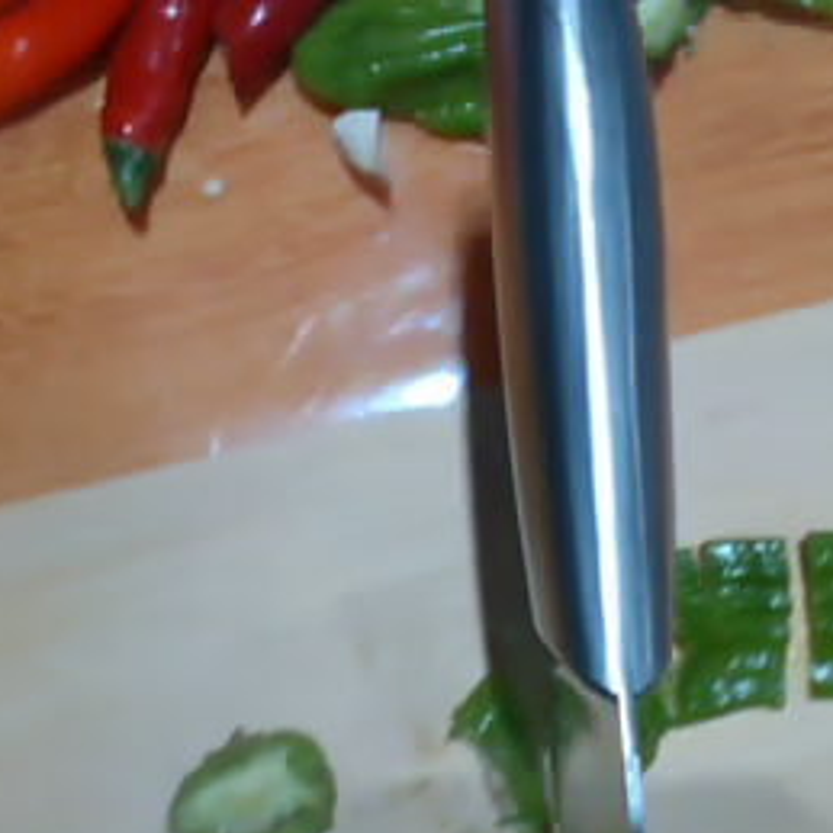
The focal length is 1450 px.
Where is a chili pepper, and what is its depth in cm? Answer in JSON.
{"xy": [149, 123], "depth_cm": 32.2}
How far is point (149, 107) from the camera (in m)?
0.322
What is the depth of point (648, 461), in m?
0.189
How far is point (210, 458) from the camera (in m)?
0.315
